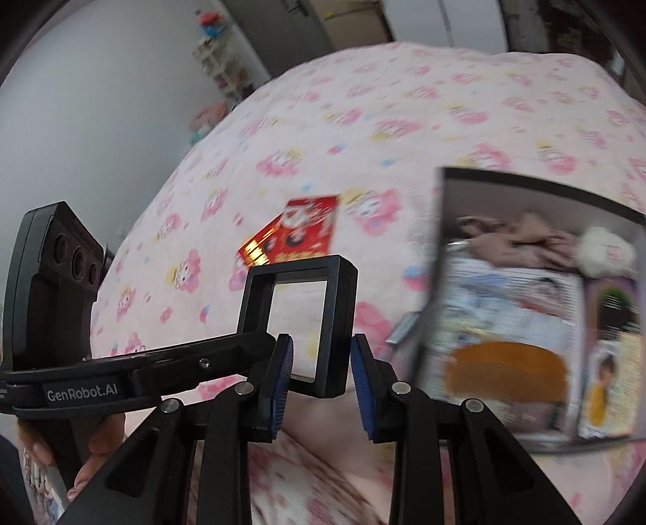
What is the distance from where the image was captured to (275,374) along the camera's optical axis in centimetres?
8.3

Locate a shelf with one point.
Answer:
(218,61)

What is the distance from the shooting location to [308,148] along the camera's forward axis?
46.3 centimetres

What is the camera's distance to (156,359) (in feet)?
0.244

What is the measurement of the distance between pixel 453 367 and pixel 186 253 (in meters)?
0.482

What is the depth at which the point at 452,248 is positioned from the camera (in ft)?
0.787

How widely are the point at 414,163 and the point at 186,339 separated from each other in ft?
1.530

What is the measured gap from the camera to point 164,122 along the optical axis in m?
1.478

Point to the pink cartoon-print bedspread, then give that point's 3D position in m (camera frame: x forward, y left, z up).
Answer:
(363, 121), at (0.461, -0.097, 0.335)

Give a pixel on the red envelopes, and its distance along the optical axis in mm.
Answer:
(299, 234), 361 mm

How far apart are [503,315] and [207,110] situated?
7.673 ft

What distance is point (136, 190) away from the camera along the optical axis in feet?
4.856

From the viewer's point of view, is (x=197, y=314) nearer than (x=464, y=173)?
No

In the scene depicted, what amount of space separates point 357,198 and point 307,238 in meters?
0.098

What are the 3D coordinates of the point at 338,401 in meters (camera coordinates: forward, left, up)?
(0.231, -0.020, -0.127)

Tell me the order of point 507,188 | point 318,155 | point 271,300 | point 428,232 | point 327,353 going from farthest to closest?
point 318,155 → point 428,232 → point 507,188 → point 271,300 → point 327,353

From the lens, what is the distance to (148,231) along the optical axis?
586mm

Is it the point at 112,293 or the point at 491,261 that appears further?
the point at 112,293

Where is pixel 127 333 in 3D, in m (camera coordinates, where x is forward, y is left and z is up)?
(0.399, 0.402, -0.119)

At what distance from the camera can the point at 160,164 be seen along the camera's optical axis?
158.9cm

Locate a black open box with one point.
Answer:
(537, 315)
